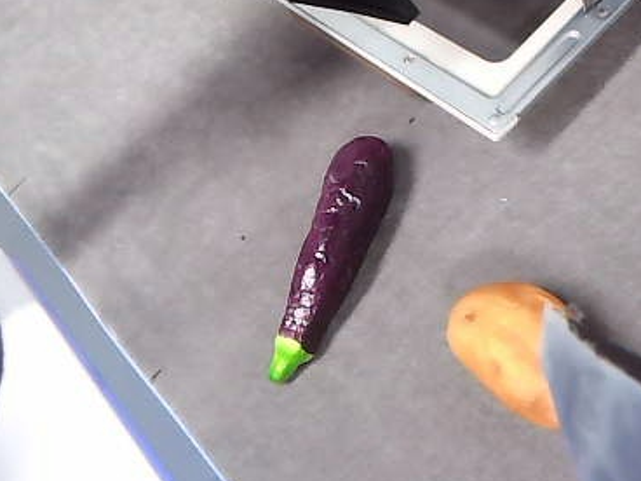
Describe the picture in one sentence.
A purple eggplant lies on a gray surface, with a partly hidden potato to the right and part of a metal-and-white frame at the top.
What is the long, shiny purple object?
It is an eggplant with a green stem.
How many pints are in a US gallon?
There are 8 pints in a US gallon.
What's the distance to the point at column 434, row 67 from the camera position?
19.8 in
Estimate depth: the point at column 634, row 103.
19.7 in
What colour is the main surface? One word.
Gray
